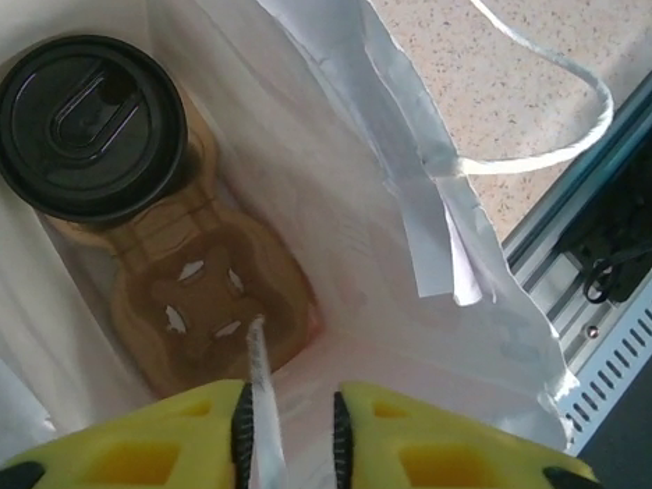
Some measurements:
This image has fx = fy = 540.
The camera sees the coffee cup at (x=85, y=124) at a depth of 0.23 m.
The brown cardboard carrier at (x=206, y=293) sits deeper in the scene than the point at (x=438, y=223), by 0.20 m.
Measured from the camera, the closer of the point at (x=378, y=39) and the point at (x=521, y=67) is the point at (x=378, y=39).
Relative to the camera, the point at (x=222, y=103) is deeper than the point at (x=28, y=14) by 0.07 m.
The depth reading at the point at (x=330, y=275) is 0.30 m.
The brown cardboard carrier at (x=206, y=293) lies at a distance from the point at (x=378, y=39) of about 0.25 m.
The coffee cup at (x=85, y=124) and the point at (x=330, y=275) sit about 0.15 m from each other.
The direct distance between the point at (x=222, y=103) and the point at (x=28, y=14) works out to 0.10 m.
